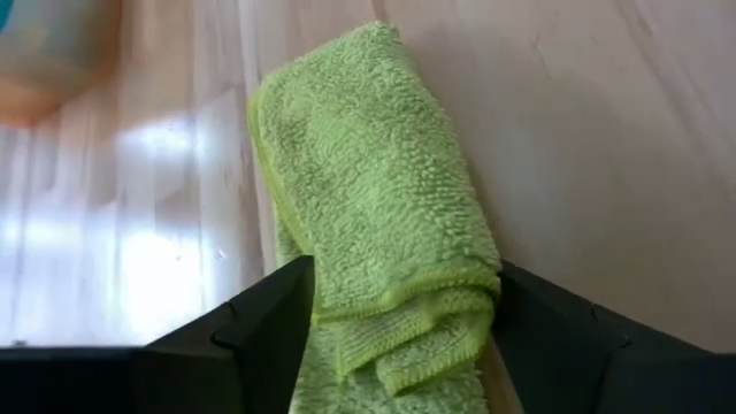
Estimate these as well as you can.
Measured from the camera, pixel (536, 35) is 14 centimeters away.
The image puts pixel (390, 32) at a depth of 14 centimeters.
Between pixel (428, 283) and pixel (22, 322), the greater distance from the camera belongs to pixel (22, 322).
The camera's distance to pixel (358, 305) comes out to 10 centimeters.
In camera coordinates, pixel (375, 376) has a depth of 11 centimeters.
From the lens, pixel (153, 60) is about 28 centimeters away.
